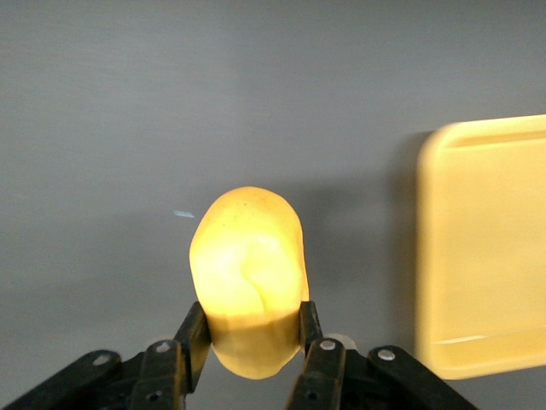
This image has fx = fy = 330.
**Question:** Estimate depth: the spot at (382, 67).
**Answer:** 292 millimetres

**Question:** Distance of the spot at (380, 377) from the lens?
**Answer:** 103 millimetres

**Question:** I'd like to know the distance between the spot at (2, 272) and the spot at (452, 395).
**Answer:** 354 millimetres

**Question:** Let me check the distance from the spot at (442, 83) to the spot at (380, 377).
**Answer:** 286 millimetres

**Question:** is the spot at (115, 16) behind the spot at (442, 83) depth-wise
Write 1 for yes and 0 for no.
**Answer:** 0

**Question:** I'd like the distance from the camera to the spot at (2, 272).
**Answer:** 291 millimetres

